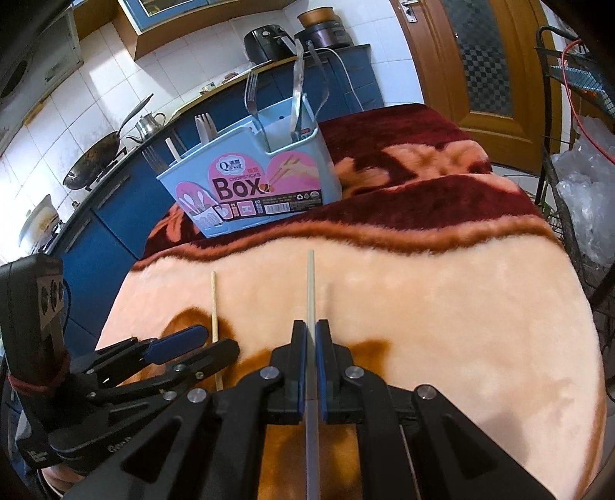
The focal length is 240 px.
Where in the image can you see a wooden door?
[480, 58]

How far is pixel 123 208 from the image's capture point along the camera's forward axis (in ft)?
1.92

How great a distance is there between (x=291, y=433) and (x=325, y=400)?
0.204 feet

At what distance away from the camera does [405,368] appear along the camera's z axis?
0.356 ft

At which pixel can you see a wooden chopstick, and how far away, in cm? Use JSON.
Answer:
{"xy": [214, 304], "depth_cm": 19.7}

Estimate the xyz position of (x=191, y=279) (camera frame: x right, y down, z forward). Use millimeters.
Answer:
(-130, 14, 240)

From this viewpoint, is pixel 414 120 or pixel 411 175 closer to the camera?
pixel 411 175

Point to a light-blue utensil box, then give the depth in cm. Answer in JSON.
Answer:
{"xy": [246, 189], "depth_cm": 22.4}

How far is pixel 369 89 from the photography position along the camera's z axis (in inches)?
43.37

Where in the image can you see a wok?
[96,162]

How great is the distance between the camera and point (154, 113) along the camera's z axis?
834 mm

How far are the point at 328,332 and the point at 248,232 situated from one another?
17.6 cm

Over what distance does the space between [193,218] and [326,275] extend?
0.20 metres

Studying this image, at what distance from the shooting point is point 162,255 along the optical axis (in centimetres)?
31.9

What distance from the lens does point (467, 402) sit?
0.08m

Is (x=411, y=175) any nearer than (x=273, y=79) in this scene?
Yes

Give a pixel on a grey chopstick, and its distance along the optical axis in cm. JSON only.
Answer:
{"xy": [310, 277], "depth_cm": 14.7}

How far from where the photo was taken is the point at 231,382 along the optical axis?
0.14 meters

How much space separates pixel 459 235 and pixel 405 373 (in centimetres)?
10.5

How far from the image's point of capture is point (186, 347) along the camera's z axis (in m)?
0.17

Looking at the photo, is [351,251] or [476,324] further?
[351,251]

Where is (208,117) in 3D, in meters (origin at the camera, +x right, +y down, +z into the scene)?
(-0.116, -0.174, 0.216)
